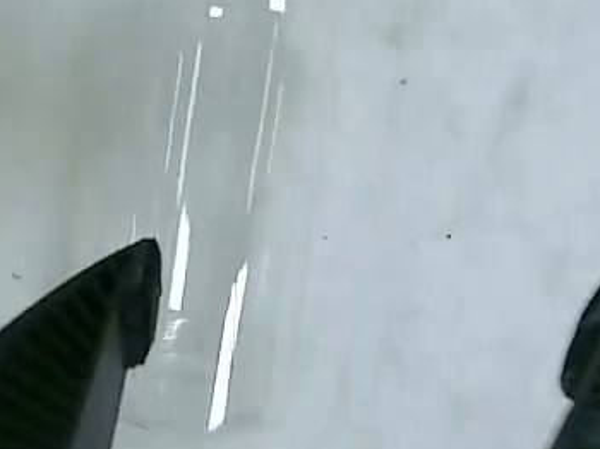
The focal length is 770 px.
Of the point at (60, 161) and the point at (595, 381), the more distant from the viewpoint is the point at (60, 161).
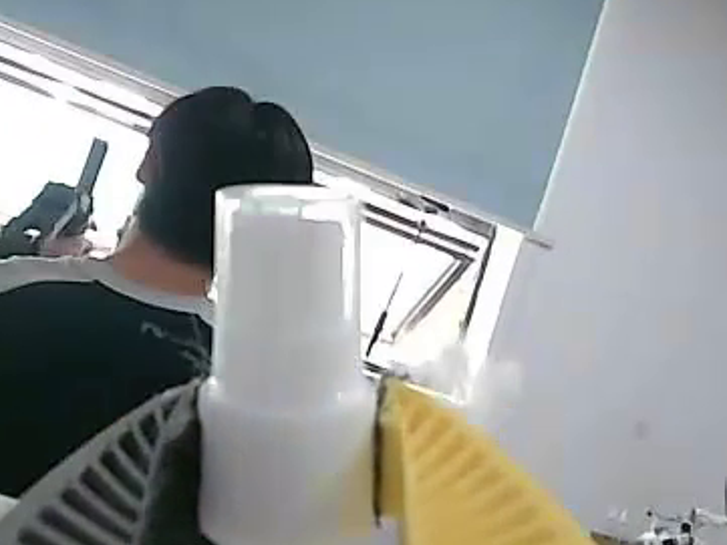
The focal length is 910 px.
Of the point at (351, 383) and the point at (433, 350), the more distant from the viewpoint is the point at (433, 350).
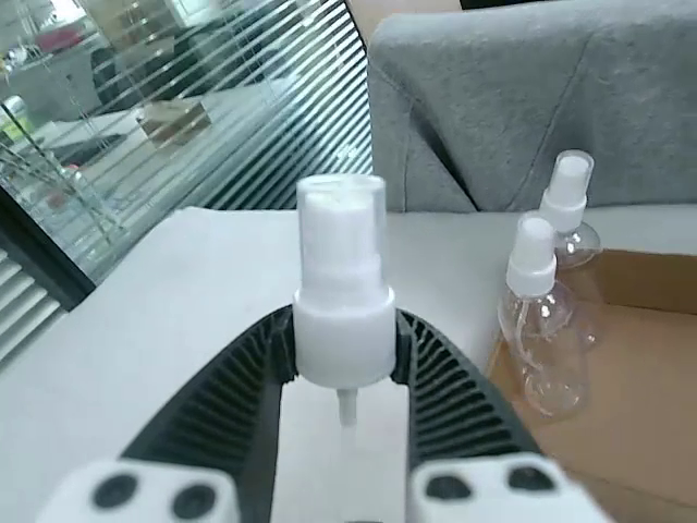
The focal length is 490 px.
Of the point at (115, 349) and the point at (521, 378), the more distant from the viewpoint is the point at (115, 349).
